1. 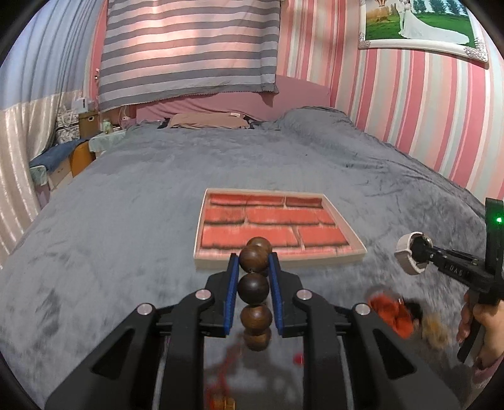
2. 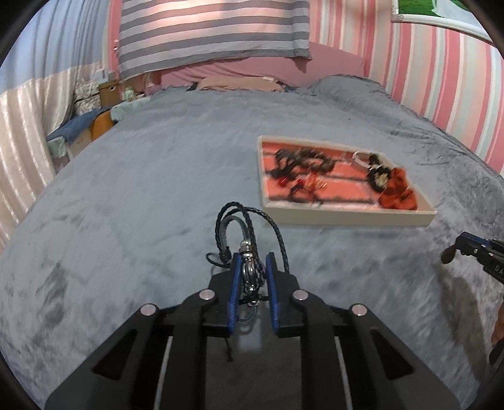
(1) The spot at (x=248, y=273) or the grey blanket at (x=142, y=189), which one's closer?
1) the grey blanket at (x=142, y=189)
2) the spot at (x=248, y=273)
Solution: 2
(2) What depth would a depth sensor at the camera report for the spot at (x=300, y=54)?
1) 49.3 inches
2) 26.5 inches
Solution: 1
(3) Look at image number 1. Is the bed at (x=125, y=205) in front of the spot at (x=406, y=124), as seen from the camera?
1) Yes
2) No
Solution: 1
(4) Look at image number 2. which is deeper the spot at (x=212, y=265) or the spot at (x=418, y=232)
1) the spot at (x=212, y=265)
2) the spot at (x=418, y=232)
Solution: 2
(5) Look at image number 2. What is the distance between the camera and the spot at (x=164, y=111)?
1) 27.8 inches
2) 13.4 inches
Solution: 1
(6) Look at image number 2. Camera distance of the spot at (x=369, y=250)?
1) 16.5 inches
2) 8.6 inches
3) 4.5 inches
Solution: 2
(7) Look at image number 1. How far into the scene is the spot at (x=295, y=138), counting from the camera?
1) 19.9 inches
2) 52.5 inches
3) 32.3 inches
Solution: 2
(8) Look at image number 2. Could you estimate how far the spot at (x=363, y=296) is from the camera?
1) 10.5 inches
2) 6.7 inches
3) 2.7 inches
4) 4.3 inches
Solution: 2
